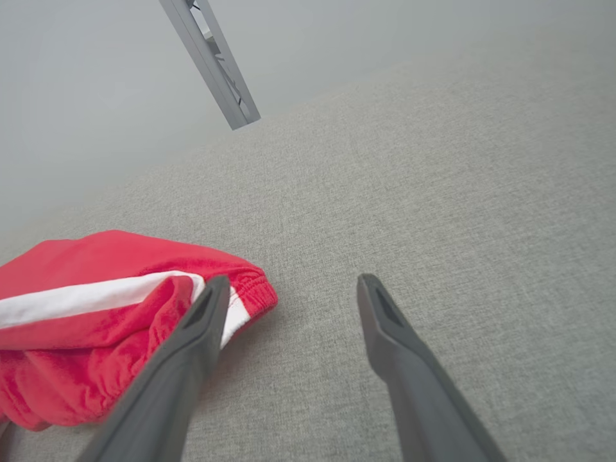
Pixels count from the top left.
1. Estimate how far from the lens the surface at (579, 250) is. Tell me briefly.
The surface at (579, 250) sits about 14.8 centimetres away.
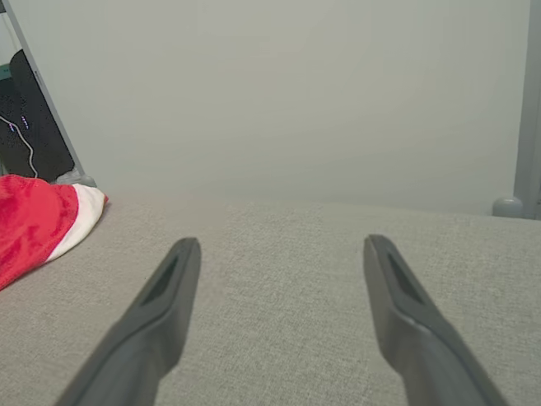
2. Estimate how far from the lens the surface at (483, 73) is. Tell me briefly.
The surface at (483, 73) sits about 51.3 centimetres away.
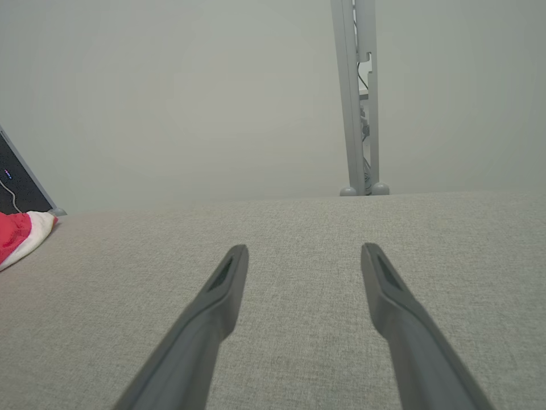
3. Estimate how far from the lens the surface at (342, 138) is. Tell me briefly.
The surface at (342, 138) sits about 58.3 centimetres away.
